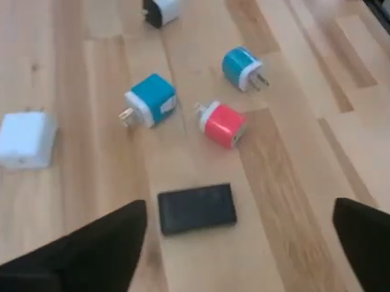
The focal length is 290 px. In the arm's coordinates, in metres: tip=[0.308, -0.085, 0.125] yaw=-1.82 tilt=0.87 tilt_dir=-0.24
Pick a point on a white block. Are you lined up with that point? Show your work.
White block: at (24, 140)
Going straight down, the gripper lands at: (233, 271)
Error right in the picture ≈ -0.181 m
Error up in the picture ≈ 0.100 m
Picture right, in the arm's axes = (cos(yaw), sin(yaw)) = (cos(-1.82), sin(-1.82)) = (-0.247, -0.969)
Picture up, in the arm's axes = (-sin(yaw), cos(yaw)) = (0.969, -0.247)
Move = error right · picture right + error up · picture up = -0.181 · (-0.247, -0.969) + 0.100 · (0.969, -0.247) = (0.142, 0.151) m
New position = tip + move = (0.308, -0.085) + (0.142, 0.151) = (0.450, 0.066) m
Length of the move = √(0.142² + 0.151²) = 0.207 m
Lined up (within 0.02 m)? 0.207 ≥ 0.02, so no
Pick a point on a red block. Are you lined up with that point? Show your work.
Red block: at (223, 124)
Going straight down, the gripper lands at: (233, 271)
Error right in the picture ≈ -0.008 m
Error up in the picture ≈ 0.119 m
Picture right, in the arm's axes = (cos(yaw), sin(yaw)) = (cos(-1.82), sin(-1.82)) = (-0.247, -0.969)
Picture up, in the arm's axes = (-sin(yaw), cos(yaw)) = (0.969, -0.247)
Move = error right · picture right + error up · picture up = -0.008 · (-0.247, -0.969) + 0.119 · (0.969, -0.247) = (0.117, -0.022) m
New position = tip + move = (0.308, -0.085) + (0.117, -0.022) = (0.425, -0.107) m
Length of the move = √(0.117² + (-0.022)²) = 0.119 m
Lined up (within 0.02 m)? 0.119 ≥ 0.02, so no
